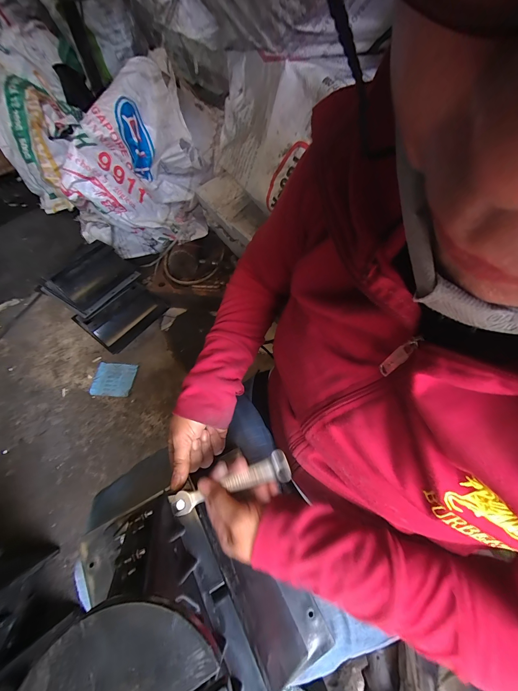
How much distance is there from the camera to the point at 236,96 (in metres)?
0.572

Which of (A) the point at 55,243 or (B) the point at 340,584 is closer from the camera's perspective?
(B) the point at 340,584

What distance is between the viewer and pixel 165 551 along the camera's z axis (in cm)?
24.8

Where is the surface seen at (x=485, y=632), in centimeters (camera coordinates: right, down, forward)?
(17.8, 22.5, 20.8)

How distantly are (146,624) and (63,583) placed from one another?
31.62 inches

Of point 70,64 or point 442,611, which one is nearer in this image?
point 442,611

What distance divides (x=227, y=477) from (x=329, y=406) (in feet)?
0.517

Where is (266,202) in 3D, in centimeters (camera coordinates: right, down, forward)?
(1.6, -29.5, 54.6)

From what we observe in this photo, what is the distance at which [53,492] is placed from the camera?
2.491 feet

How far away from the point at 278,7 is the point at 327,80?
0.136 metres

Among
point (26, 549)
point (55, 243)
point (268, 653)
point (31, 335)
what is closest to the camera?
point (268, 653)

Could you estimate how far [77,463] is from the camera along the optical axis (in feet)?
2.614

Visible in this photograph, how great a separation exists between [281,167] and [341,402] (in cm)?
48.1

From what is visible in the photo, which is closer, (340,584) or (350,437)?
(350,437)

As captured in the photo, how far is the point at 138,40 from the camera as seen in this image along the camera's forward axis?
1.130m

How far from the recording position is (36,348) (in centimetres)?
98.7

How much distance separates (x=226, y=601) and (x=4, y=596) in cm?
60.9

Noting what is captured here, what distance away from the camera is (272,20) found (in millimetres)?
433

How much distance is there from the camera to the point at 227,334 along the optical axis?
372mm

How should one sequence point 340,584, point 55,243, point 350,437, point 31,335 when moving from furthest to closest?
point 55,243 > point 31,335 > point 340,584 > point 350,437

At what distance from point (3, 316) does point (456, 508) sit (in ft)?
4.806

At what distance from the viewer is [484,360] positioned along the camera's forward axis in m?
0.125

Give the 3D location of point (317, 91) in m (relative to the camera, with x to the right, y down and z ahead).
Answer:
(0.094, -0.408, 0.426)
